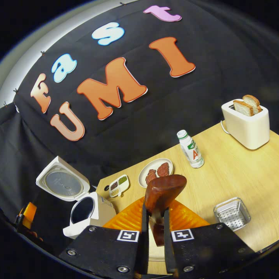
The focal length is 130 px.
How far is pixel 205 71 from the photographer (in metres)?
0.52

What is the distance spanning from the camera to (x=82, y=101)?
677 millimetres

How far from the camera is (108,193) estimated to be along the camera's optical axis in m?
0.70

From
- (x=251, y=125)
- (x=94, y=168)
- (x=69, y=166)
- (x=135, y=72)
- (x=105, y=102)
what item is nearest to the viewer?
(x=251, y=125)

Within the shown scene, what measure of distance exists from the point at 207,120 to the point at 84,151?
0.87 meters

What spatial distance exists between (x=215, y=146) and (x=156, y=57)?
1.992 ft

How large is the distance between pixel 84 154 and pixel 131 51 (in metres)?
0.83

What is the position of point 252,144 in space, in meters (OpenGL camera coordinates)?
(0.412, -0.019, -0.313)

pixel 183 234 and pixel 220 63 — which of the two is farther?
pixel 220 63

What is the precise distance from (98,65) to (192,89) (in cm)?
55.6

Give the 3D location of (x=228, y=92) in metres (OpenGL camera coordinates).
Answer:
(0.523, 0.332, -0.558)

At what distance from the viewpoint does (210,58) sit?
471mm

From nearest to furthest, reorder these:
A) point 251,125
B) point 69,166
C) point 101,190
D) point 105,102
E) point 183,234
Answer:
point 183,234
point 251,125
point 69,166
point 105,102
point 101,190

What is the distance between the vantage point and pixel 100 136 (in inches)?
31.08

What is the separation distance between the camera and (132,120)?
0.72 metres

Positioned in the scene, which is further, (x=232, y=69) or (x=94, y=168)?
(x=94, y=168)

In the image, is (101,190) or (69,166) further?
(101,190)

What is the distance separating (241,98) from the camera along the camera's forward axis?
555 mm

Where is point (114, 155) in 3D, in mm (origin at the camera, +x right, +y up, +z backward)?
(-177, -127, -857)

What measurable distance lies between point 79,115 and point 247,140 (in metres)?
0.90

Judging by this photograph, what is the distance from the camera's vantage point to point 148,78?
591 millimetres

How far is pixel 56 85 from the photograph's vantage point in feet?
2.04

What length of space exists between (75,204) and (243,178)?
0.73 meters
